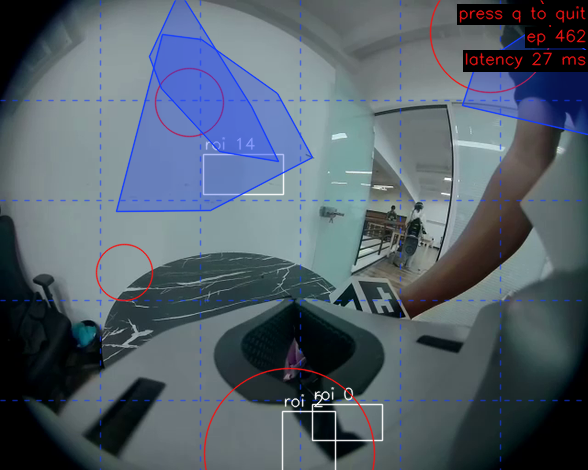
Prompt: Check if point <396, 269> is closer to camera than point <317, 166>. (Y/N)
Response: N

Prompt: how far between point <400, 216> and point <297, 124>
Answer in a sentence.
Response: The direct distance between point <400, 216> and point <297, 124> works out to 435.8 cm.

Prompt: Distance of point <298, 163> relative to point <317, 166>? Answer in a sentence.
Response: The distance separating point <317, 166> and point <298, 163> is roughly 17.4 cm.

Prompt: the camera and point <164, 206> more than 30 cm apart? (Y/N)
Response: Y

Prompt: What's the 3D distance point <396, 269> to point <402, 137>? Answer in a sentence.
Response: In the real scene, point <396, 269> and point <402, 137> are separated by 258.0 cm, point to point.

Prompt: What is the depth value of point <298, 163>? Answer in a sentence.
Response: The z-distance from the camera to point <298, 163> is 91.5 cm.

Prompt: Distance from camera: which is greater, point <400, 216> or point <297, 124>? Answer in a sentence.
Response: Of point <400, 216> and point <297, 124>, the more remote from the camera is point <400, 216>.

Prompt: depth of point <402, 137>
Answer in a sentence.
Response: Measured from the camera, point <402, 137> is 183.5 cm away.

